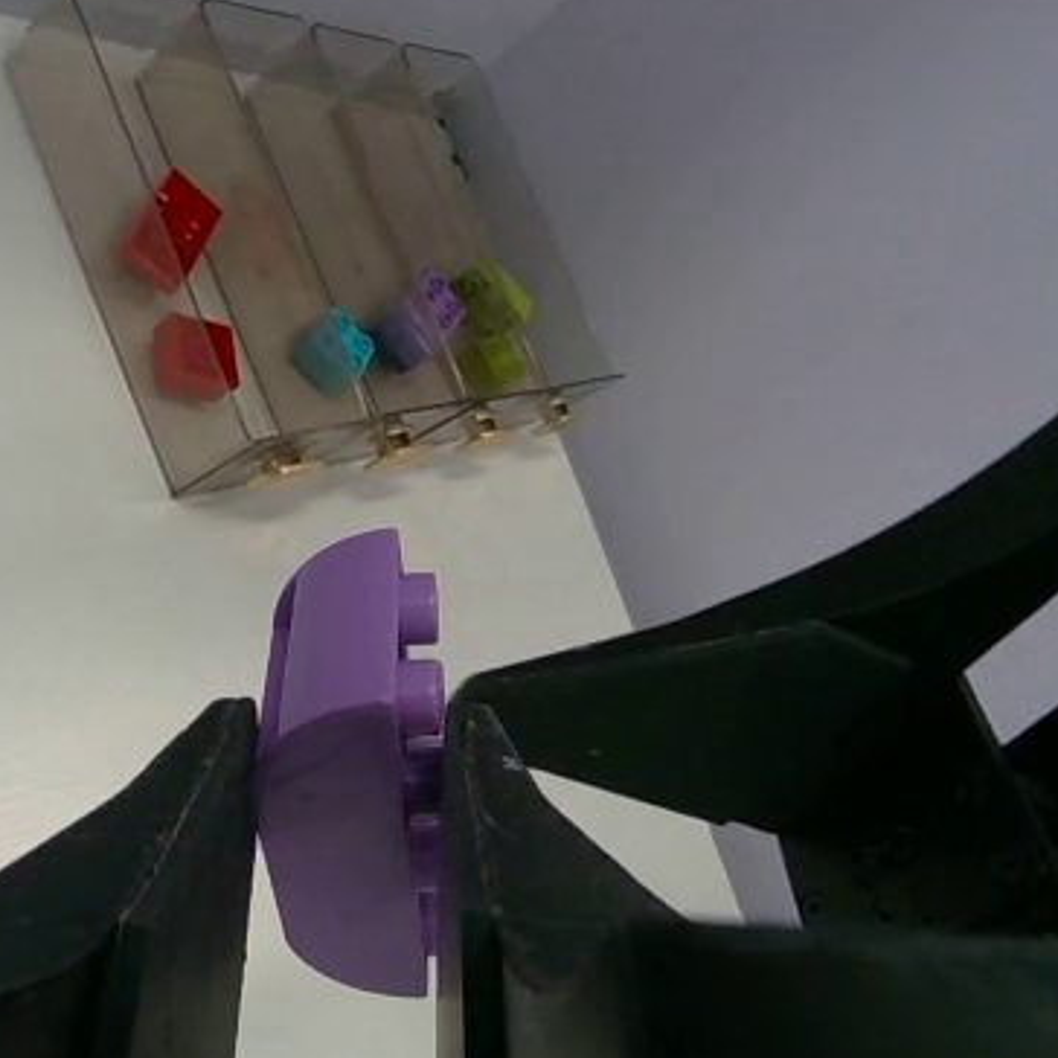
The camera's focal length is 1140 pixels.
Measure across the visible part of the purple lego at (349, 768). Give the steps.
Real size ~ 6.0 cm
Endpoints: (340, 983), (359, 536)
Size in pixels = sqrt((359 - 340)**2 + (983 - 536)**2) = 447 px
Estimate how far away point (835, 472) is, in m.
0.690
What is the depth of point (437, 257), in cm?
70.4
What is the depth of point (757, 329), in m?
0.705
